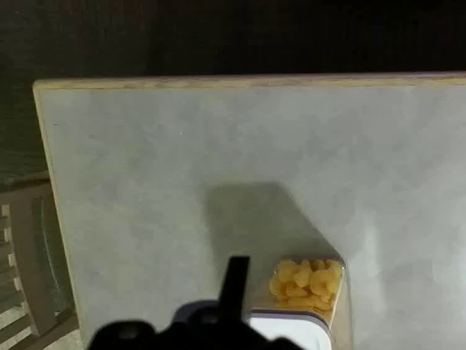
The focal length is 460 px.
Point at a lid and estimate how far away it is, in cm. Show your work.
Pixel: (298, 329)
Endpoints: (258, 312), (332, 346)
Size in pixels = sqrt((332 - 258)**2 + (346 - 312)**2) = 81 px
True size ~ 7.4 cm
Distance from the camera = focal length * true size / size in pixels = 460 * 7.4 / 81 = 42.0 cm
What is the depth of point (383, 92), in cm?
48.4
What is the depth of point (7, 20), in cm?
135.2
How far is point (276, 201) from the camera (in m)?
0.553
